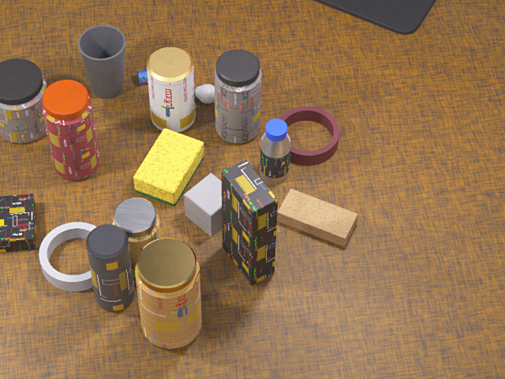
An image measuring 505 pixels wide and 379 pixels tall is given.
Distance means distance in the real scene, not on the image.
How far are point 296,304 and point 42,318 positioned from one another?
338mm

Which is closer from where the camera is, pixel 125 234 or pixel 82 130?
pixel 125 234

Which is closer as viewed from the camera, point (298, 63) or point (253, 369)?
point (253, 369)

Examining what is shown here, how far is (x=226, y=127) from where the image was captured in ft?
5.760

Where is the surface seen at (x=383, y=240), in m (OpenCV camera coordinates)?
(0.183, 0.071, 1.689)

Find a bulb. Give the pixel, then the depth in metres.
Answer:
(205,93), 1.809 metres

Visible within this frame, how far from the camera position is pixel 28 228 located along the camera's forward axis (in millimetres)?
1659

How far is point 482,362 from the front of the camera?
1578mm

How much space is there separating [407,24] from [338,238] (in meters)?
0.431

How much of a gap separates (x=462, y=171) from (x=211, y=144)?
36.7 centimetres

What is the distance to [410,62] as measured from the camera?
1.885 m

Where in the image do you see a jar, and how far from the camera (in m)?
(237,95), 1.693 m

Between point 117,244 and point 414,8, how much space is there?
699mm

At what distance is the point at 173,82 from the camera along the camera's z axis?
1.701 metres

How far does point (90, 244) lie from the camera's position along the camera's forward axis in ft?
4.981

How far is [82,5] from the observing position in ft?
6.393

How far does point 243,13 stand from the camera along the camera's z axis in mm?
1944

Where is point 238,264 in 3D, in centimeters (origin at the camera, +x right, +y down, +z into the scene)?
(-1.9, 10.1, 164.8)

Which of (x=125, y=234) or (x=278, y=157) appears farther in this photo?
(x=278, y=157)
